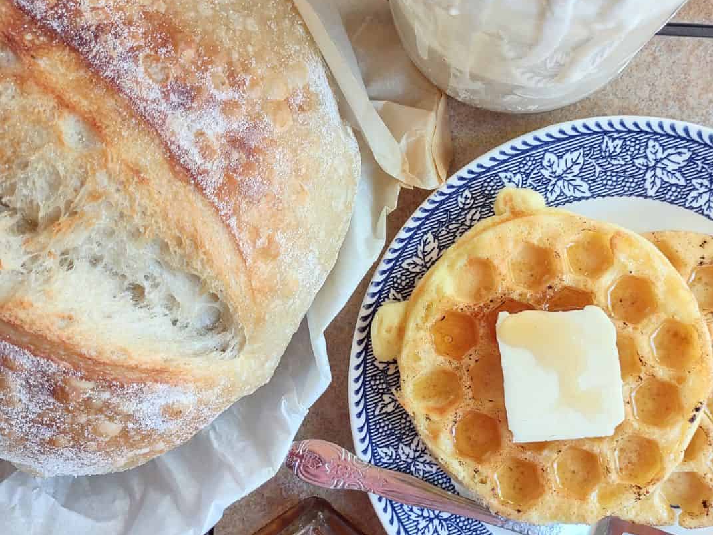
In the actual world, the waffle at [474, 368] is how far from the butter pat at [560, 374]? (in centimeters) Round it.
4
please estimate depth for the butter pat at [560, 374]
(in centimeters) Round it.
41
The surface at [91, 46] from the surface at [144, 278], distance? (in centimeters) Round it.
7
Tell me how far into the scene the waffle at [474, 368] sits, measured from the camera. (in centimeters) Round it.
43
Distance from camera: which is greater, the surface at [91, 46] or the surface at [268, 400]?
surface at [268, 400]
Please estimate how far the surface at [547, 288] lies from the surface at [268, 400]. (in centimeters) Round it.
11
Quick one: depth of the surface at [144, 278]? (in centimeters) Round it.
39
